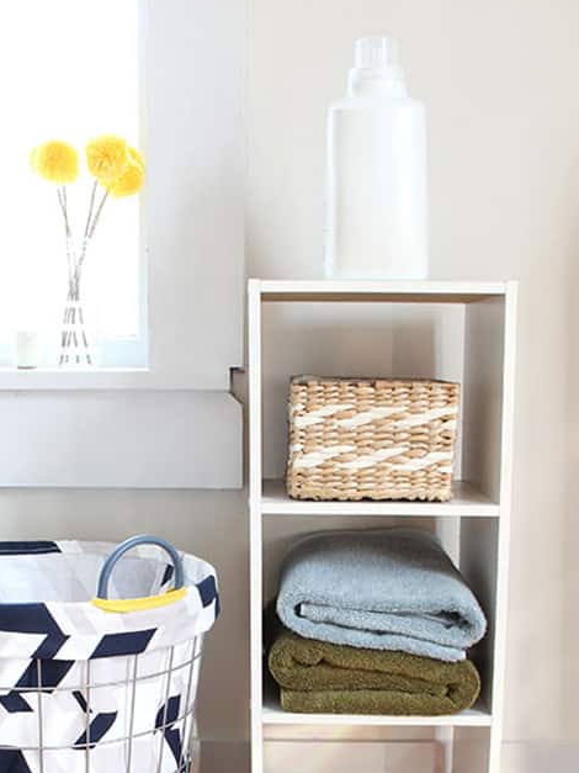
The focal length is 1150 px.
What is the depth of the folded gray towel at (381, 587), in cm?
139.3
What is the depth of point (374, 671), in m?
1.397
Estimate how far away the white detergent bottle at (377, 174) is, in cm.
134.7
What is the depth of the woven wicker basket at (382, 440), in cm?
137.6
